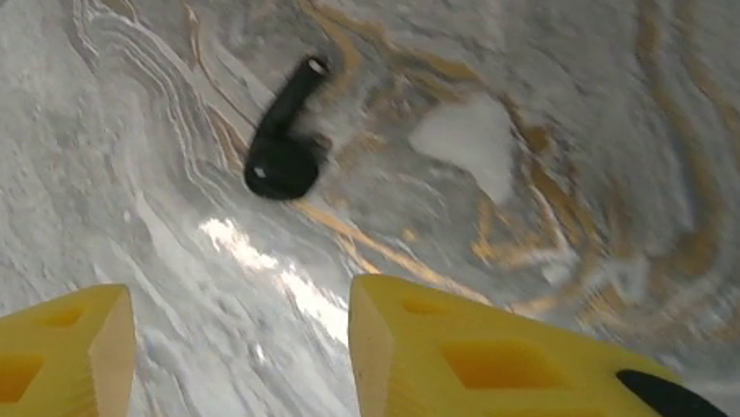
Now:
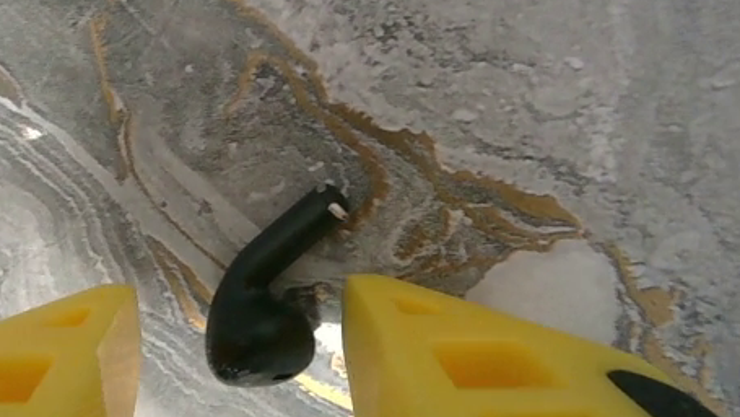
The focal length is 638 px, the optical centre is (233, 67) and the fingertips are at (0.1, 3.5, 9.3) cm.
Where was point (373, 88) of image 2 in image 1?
out of view
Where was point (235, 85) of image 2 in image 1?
out of view
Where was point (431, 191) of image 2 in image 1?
[384, 62]
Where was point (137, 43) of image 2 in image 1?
out of view
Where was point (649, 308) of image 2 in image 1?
[532, 139]
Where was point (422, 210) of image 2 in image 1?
[378, 77]
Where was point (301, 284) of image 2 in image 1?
[303, 134]
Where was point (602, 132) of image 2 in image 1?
[492, 15]
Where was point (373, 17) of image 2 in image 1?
out of view
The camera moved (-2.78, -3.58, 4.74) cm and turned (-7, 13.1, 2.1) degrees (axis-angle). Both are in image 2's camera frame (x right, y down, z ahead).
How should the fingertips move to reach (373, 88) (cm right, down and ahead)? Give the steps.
Same point in image 1: out of view, so can't triangulate
Depth by eye ~ 9.0 cm
Right of the camera = (x - centre x) * depth / focal length = (373 - 233) * 9.0 / 638 = 2.0 cm
Down from the camera = (y - centre y) * depth / focal length = (88 - 67) * 9.0 / 638 = 0.3 cm
Offset = (right, down, depth) - fingertips = (2.0, 0.3, 9.0) - (0.1, 3.5, 9.3) = (1.9, -3.2, -0.3) cm
Between the fingers? no
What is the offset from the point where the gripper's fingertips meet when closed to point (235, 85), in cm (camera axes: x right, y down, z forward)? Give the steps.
Same point in image 1: out of view, so can't triangulate
Depth by eye ~ 9.5 cm
Right of the camera = (x - centre x) * depth / focal length = (235 - 233) * 9.5 / 638 = 0.0 cm
Down from the camera = (y - centre y) * depth / focal length = (85 - 67) * 9.5 / 638 = 0.3 cm
Offset = (right, down, depth) - fingertips = (0.0, 0.3, 9.5) - (0.1, 3.5, 9.3) = (-0.1, -3.2, 0.2) cm
Between the fingers? no
